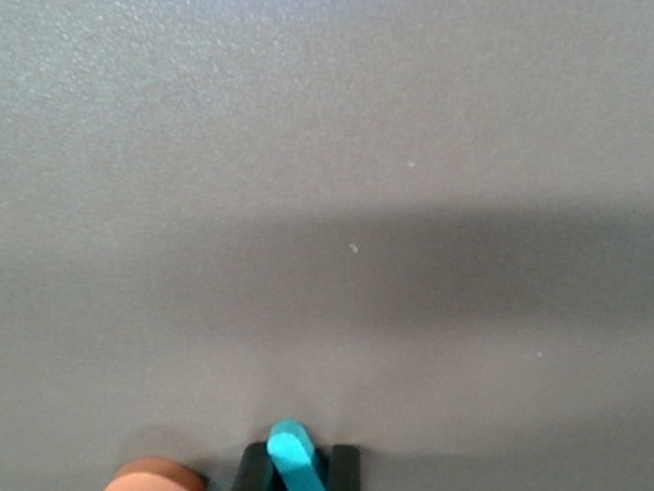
Q1. How far does the camera sit from the surface at <154, 367> in millimeters?
A1. 154 mm

Q2. How far does the camera sit from the surface at <257, 150> in millimeters?
A2. 145 mm

Q3. How far does the camera sit from the surface at <164, 343> in millimeters?
A3. 153 mm

Q4. How far does the camera sit from the surface at <206, 477> in millimeters?
A4. 158 mm

Q5. How far does the camera sit from the surface at <140, 463> in millimeters?
A5. 156 mm

